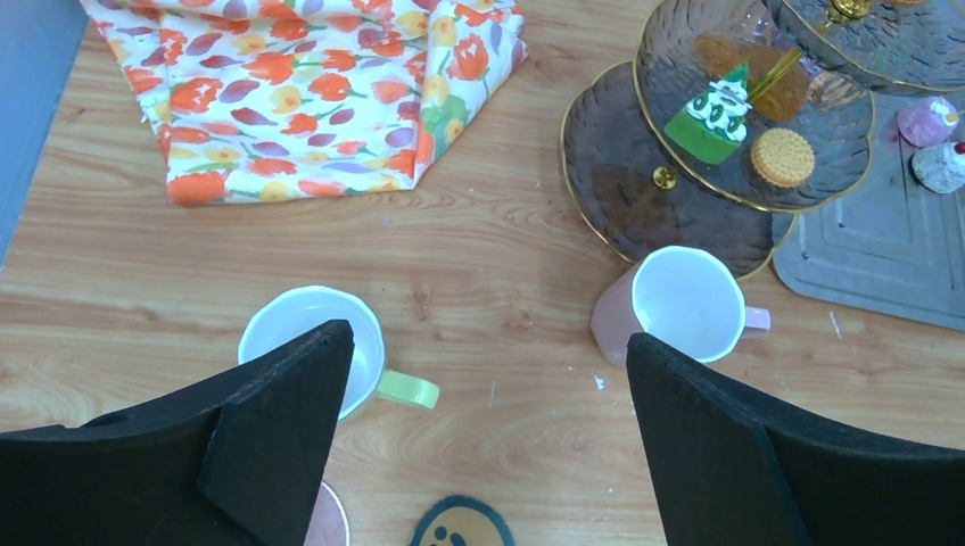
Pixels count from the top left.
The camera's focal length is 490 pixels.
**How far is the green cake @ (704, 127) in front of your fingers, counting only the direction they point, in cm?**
Approx. 22.1 cm.

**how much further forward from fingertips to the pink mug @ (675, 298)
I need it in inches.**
It's 5.9 in.

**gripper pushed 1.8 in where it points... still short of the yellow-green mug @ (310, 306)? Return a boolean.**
true

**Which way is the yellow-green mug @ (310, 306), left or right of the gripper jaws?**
Left, judging by the image.

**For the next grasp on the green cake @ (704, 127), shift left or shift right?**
The green cake @ (704, 127)? right.

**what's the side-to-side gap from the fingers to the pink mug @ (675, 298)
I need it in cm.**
My estimate is 13.8 cm right.

